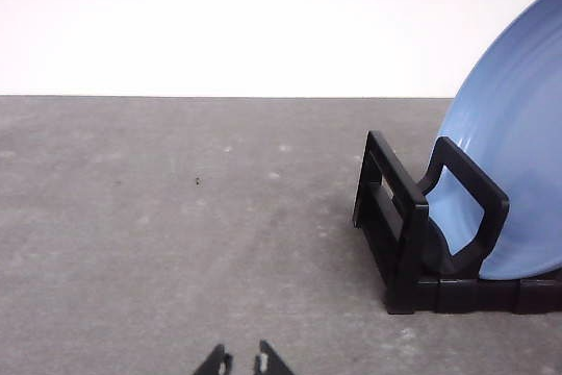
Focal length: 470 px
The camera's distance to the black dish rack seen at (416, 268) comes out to 11 inches.
